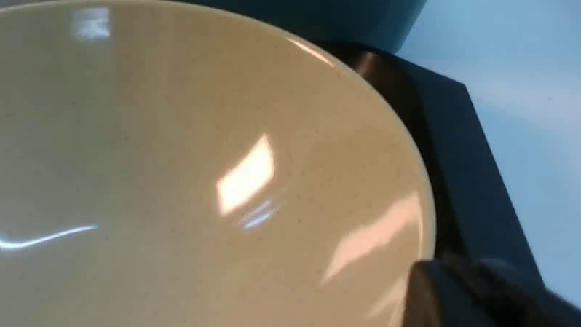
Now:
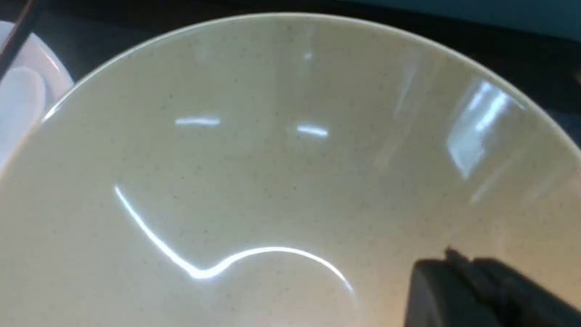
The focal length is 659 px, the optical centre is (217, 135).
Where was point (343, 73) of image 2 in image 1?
[130, 51]
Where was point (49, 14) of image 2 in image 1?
out of view
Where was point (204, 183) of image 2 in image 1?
[2, 180]
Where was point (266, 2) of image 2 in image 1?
hidden
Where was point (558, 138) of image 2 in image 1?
[318, 55]
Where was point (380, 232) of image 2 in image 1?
[190, 200]
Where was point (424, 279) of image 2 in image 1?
on the gripper
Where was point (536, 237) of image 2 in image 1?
[320, 149]
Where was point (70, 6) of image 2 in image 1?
out of view
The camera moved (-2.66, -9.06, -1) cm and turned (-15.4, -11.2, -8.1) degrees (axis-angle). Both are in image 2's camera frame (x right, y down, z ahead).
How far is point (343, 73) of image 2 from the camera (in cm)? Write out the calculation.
Match in image 1: (130, 51)
Lens distortion: small
Corrected for the turn = (130, 51) rotated by (15.4, 11.2, 8.1) degrees = (285, -142)
Shift in y = -142 - 73 = -215 px
Pixels from centre = -142 - 135 = -277 px
Depth = (focal length * move down - pixels from centre * move ahead) / shift = (659 * (-9.06) - (-277) * (-1)) / (-215) = (-5970.54 - 277) / (-215) = -6247.54 / (-215) = 29.1 cm
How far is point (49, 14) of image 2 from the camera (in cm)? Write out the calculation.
Match in image 1: out of view, so can't triangulate
Estimated depth ~ 41.0 cm
